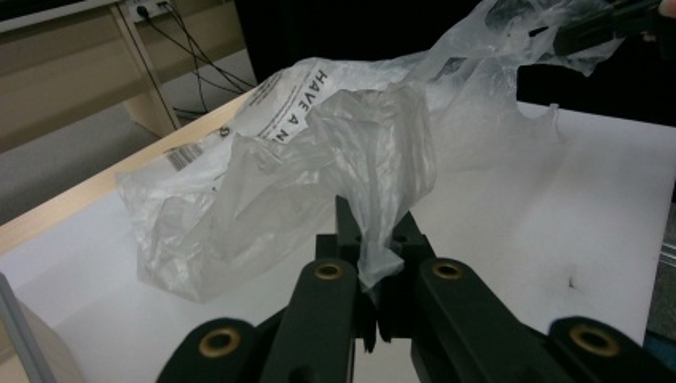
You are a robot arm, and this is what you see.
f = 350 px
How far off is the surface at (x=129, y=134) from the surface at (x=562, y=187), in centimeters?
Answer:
220.2
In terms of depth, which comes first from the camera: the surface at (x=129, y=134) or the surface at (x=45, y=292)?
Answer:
surface at (x=45, y=292)
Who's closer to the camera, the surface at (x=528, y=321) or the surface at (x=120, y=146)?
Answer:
surface at (x=528, y=321)
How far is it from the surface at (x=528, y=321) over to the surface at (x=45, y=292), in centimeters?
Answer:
40.6
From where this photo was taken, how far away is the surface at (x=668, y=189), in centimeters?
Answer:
32.2
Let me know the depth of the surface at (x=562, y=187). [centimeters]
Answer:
33.8
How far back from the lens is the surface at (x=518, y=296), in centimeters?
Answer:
25.9
